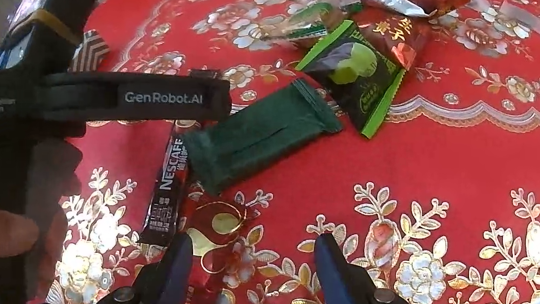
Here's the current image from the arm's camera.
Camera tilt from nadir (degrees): 34
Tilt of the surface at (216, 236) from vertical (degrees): 86
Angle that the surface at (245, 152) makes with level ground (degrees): 4
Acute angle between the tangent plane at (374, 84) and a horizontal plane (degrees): 61
